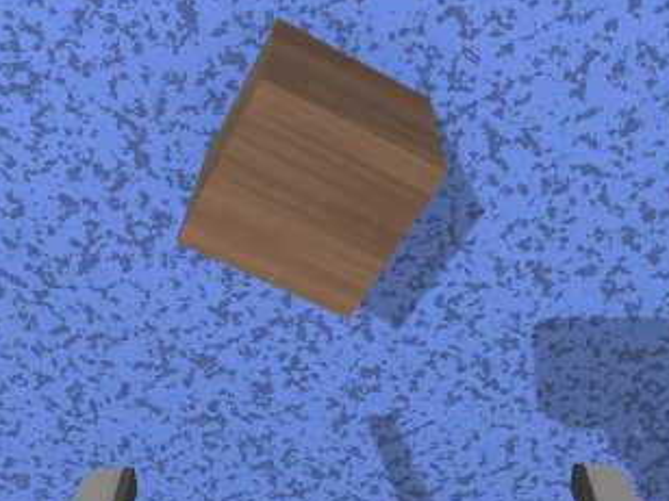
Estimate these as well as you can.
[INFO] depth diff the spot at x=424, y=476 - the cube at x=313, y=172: 10.9 cm
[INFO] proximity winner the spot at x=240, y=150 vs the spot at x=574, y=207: the spot at x=240, y=150
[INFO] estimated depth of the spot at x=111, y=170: 24.3 cm
